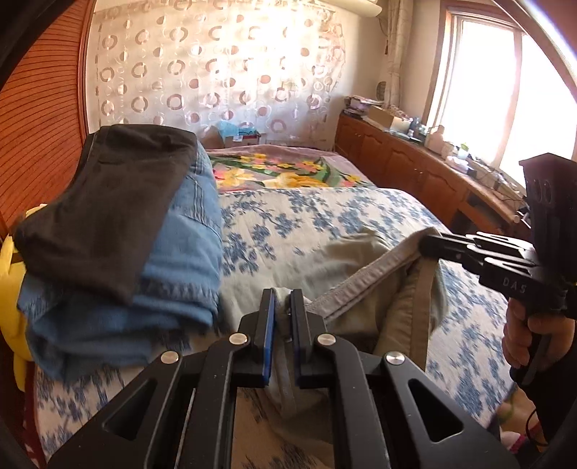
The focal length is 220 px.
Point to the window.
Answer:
(480, 79)

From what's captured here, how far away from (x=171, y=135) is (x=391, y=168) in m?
1.718

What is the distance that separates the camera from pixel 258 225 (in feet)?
0.961

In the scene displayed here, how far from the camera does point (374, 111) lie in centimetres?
159.7

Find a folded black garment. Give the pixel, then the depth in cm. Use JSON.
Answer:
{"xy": [108, 202], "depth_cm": 13.0}

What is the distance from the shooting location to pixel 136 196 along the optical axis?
0.468ft

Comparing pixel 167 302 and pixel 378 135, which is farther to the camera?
pixel 378 135

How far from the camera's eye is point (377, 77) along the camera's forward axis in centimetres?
170.8

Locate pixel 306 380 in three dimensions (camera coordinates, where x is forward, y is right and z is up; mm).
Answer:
(62, 8, -44)

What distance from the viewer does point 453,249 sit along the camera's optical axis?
13.7cm

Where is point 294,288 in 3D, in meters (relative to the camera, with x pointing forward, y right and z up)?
(0.225, 0.012, -0.046)

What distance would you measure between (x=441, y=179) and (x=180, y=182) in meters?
1.530

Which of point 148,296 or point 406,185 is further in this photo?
point 406,185

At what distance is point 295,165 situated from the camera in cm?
118.8

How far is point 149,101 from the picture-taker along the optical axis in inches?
52.15

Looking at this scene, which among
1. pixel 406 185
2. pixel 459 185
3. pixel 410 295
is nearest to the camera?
pixel 410 295

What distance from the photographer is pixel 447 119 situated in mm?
1310

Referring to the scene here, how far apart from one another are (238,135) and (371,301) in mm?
1840

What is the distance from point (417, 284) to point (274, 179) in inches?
36.82
